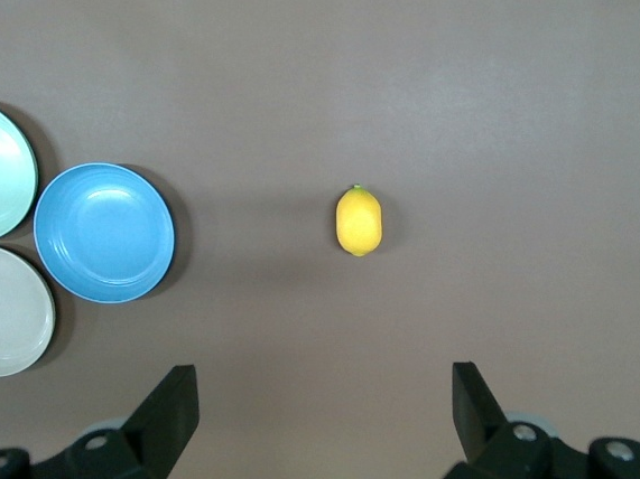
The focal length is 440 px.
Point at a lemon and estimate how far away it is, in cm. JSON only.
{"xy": [358, 207], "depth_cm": 53.9}
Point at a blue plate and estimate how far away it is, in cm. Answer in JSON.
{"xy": [103, 233], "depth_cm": 60.3}
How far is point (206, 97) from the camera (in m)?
0.581
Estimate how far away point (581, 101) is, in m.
0.556
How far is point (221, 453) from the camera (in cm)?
64.9
